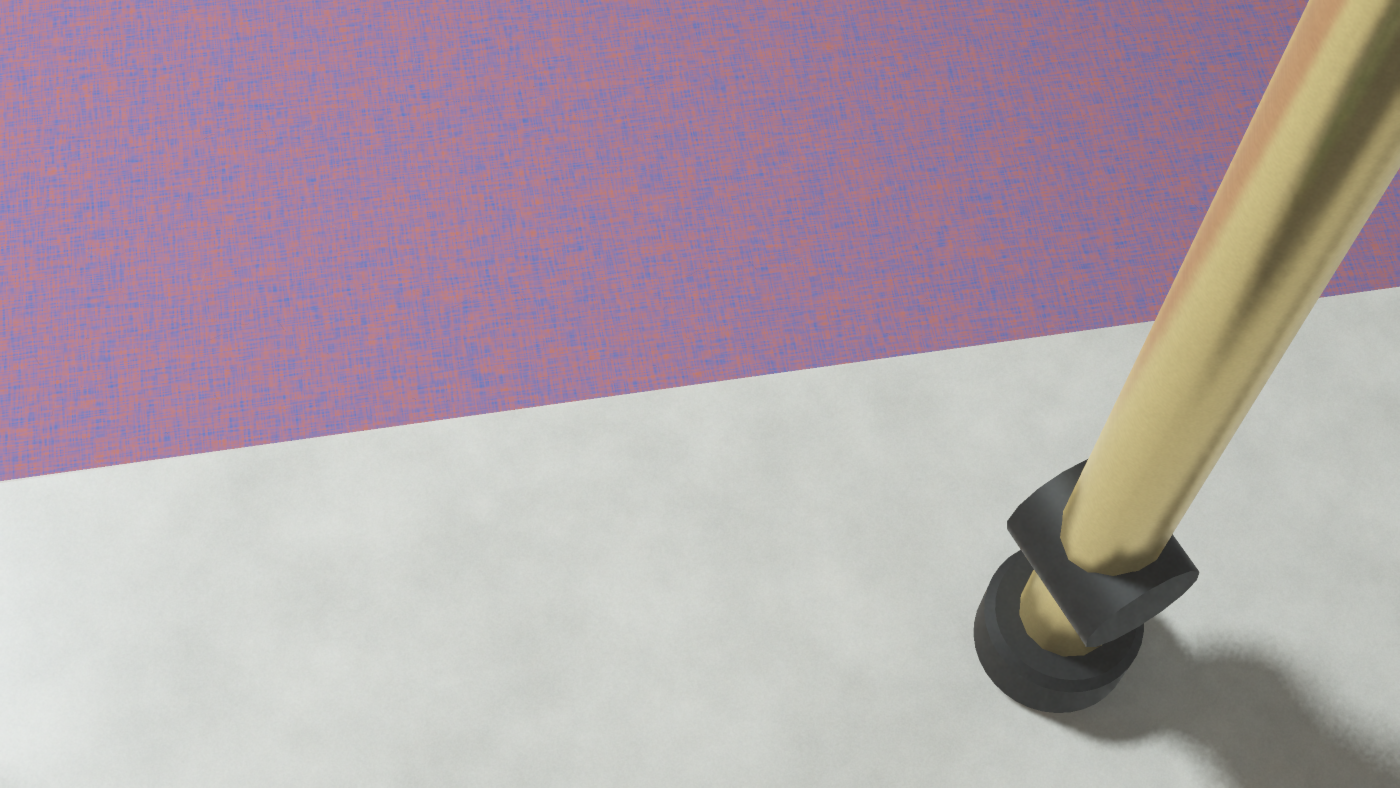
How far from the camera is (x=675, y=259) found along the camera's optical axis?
5.560ft

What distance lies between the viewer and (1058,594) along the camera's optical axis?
76.4cm

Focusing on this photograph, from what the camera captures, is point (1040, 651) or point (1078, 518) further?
point (1040, 651)

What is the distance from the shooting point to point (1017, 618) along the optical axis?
831 millimetres

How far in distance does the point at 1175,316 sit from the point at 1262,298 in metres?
0.042

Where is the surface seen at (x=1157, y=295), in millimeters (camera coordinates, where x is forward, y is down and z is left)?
(1700, -85, -396)

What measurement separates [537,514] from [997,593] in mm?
207

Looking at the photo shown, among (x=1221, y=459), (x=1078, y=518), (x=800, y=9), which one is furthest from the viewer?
(x=800, y=9)

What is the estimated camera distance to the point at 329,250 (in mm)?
1683

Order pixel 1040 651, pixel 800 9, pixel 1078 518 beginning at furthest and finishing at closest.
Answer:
1. pixel 800 9
2. pixel 1040 651
3. pixel 1078 518

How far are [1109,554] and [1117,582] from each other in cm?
1.9

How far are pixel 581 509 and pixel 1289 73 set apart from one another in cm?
45.9

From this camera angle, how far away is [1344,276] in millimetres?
1718

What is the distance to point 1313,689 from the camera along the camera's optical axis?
2.820ft

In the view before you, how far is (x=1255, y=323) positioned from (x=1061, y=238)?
1.167m

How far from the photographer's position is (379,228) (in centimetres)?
169.6

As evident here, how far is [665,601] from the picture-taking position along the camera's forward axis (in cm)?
86.5

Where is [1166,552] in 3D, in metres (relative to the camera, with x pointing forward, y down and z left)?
(0.750, 0.061, -0.178)

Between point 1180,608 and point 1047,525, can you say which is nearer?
point 1047,525

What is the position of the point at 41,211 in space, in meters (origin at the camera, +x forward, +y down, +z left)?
(1.688, -0.157, 0.566)

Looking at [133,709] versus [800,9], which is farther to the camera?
[800,9]

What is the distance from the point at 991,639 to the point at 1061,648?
3.0 centimetres

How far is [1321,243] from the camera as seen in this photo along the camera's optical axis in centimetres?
53.2
